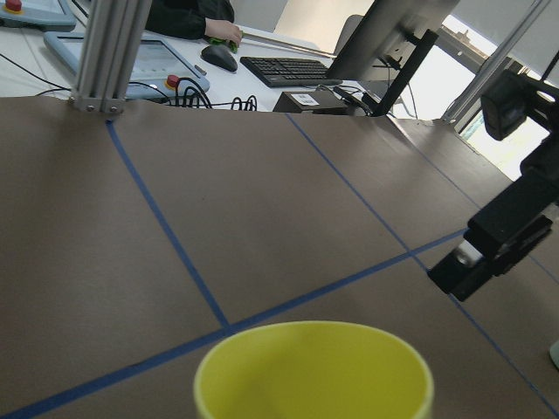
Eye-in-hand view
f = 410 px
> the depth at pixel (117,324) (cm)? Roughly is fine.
~38cm
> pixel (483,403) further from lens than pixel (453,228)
no
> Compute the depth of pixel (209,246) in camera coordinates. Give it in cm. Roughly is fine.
~50cm
